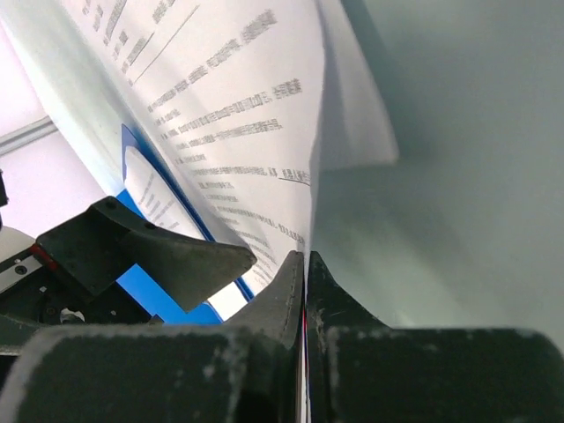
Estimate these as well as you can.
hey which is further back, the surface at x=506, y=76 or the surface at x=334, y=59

the surface at x=334, y=59

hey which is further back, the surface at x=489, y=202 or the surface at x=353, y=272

the surface at x=353, y=272

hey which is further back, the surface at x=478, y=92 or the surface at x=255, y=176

the surface at x=255, y=176

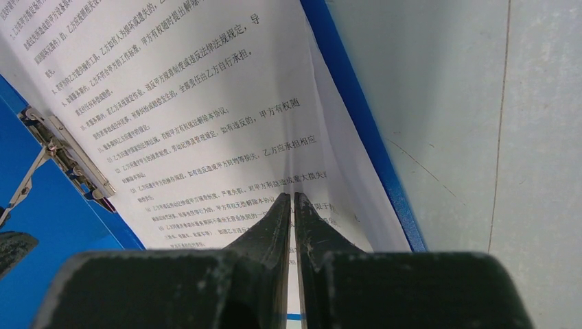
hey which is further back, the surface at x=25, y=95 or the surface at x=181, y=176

the surface at x=25, y=95

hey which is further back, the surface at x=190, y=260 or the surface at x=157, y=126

the surface at x=157, y=126

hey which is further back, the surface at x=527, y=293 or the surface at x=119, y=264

the surface at x=527, y=293

